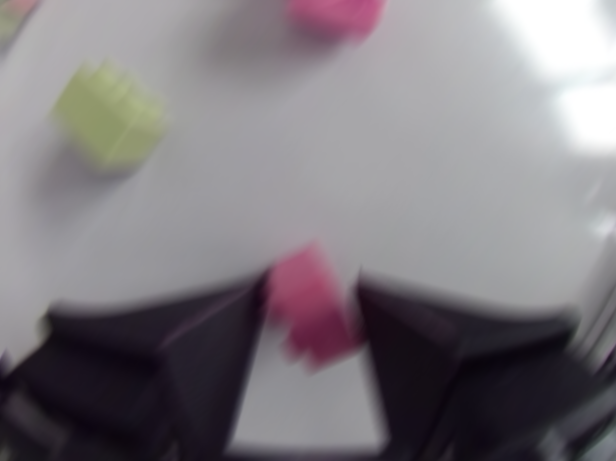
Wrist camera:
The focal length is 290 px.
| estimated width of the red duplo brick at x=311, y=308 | 22 mm |
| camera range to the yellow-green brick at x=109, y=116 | 68 mm |
